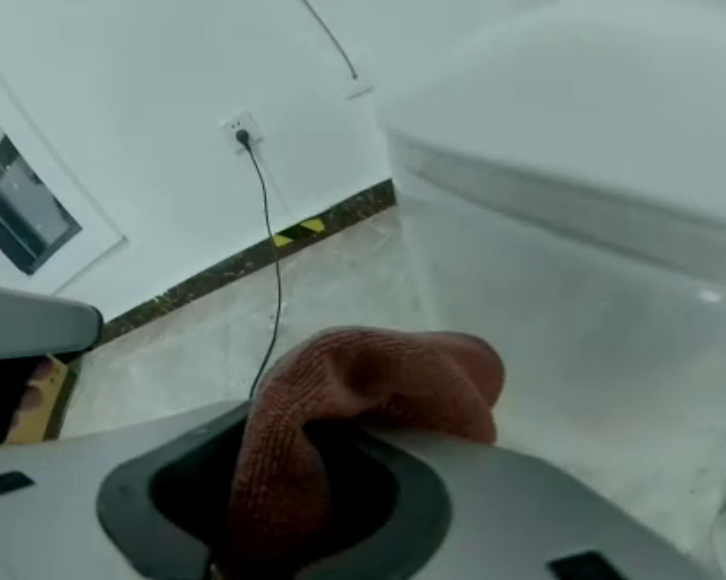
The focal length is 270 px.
**From where this photo was taken, how far away is point (x=194, y=194)?**
Depth: 64.9 cm.

**From where this photo was taken, how far away is point (x=205, y=238)?**
Depth: 73.8 cm.

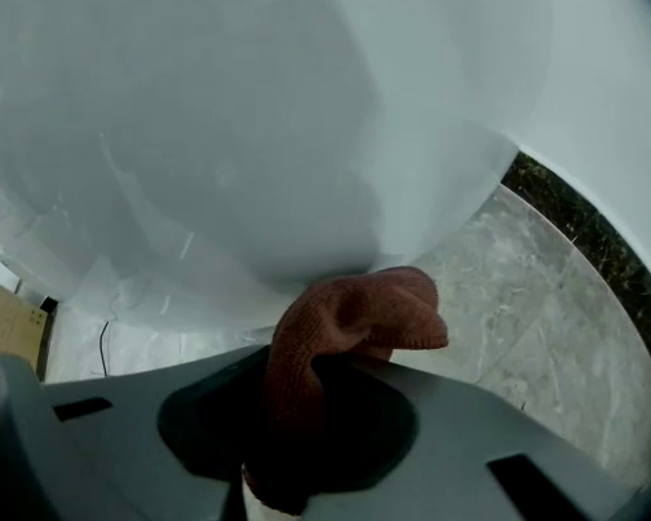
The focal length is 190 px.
**From where this photo was taken, how far away is point (x=407, y=317)?**
Depth: 9.6 cm.

**From where this photo was taken, how far away is point (x=469, y=257)?**
Depth: 30.9 cm.

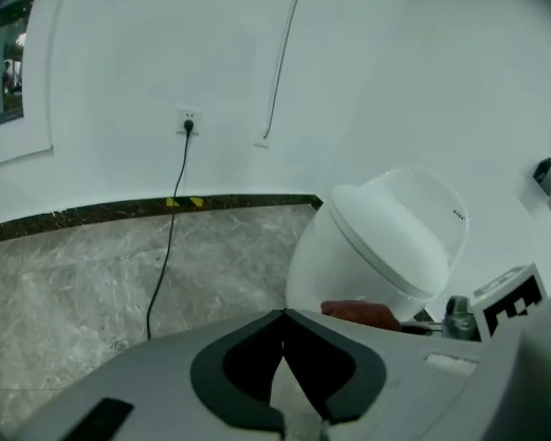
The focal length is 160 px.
**From where this photo was taken, how far away is the wall socket seen at (x=189, y=115)?**
Depth: 50.3 cm.

**From where this photo was taken, how far away is the cloth seen at (x=361, y=314)?**
Depth: 15.2 cm.

